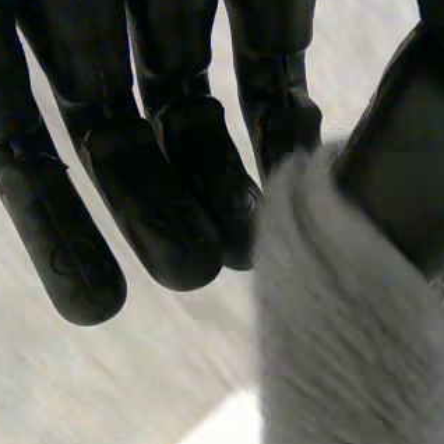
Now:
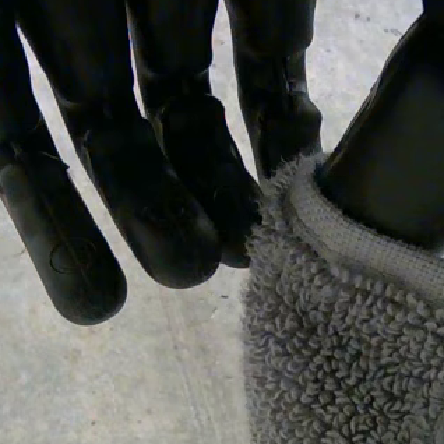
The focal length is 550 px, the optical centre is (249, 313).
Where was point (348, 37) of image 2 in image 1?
out of view
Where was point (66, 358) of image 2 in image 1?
out of view
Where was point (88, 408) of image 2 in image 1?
out of view
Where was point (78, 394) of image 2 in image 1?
out of view
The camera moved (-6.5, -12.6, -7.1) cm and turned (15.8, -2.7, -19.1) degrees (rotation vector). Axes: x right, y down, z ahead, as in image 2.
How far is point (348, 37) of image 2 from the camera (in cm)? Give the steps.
Same point in image 1: out of view, so can't triangulate
Estimated depth ≈ 87.8 cm
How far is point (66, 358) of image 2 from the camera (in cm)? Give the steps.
Same point in image 1: out of view, so can't triangulate
Estimated depth ≈ 66.6 cm
